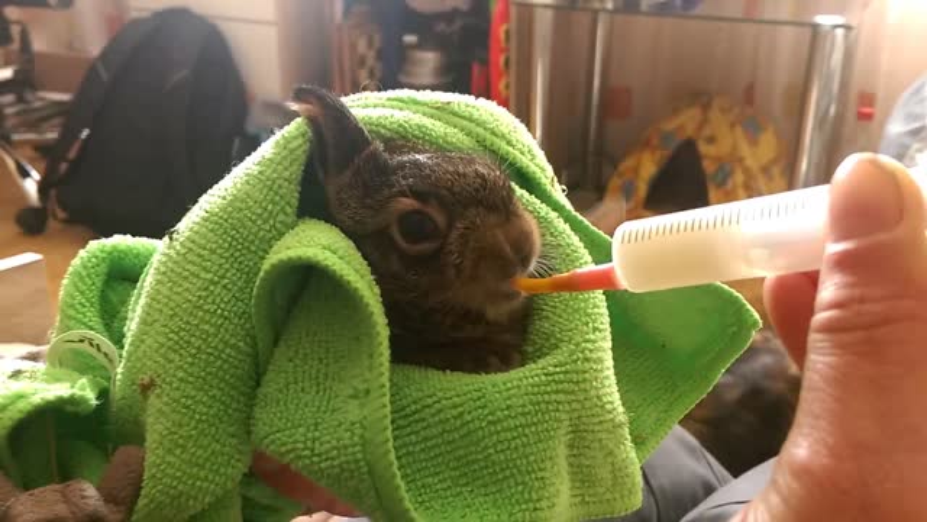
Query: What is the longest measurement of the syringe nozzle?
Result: 2.8 cm
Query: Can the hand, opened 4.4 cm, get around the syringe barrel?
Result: yep
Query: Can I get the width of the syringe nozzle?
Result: 0.5 cm
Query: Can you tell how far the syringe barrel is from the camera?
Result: 39.3 cm
